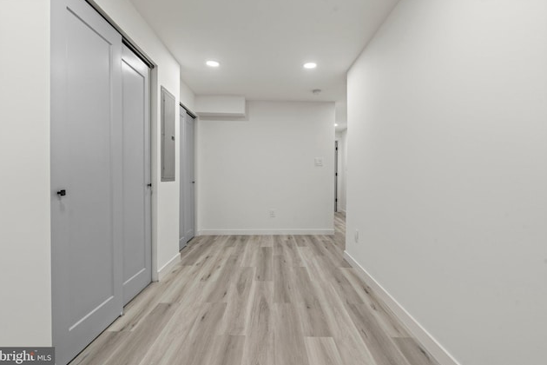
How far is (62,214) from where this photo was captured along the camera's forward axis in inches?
50.5

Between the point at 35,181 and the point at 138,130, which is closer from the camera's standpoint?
the point at 35,181

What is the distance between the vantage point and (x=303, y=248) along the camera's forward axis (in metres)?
3.62

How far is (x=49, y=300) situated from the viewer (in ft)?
3.91

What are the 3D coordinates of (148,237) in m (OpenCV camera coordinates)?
(-1.22, 0.54, 2.33)

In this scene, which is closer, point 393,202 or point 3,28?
point 3,28

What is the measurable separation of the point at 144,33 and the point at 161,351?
2518 mm

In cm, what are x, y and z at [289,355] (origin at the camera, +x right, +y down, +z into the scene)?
(9, 102, 141)

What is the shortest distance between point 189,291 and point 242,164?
2.66 metres

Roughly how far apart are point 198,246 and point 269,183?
1667 mm

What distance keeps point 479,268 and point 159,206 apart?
251 cm

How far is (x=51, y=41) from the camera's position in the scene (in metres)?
1.20

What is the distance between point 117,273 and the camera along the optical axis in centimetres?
178

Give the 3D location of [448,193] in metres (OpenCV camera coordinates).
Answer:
(0.97, 0.06, 1.32)

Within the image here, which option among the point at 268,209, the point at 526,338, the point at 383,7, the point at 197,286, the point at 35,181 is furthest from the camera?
the point at 268,209

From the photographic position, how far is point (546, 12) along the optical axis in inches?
33.7

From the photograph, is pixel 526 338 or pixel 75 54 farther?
pixel 75 54

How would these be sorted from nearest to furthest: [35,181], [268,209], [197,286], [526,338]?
[526,338] → [35,181] → [197,286] → [268,209]

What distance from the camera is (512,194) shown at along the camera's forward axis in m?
0.97

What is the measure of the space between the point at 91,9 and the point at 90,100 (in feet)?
1.90

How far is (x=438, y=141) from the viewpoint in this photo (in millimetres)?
1413

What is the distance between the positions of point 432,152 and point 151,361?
6.75ft

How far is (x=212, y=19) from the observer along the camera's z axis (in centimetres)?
214
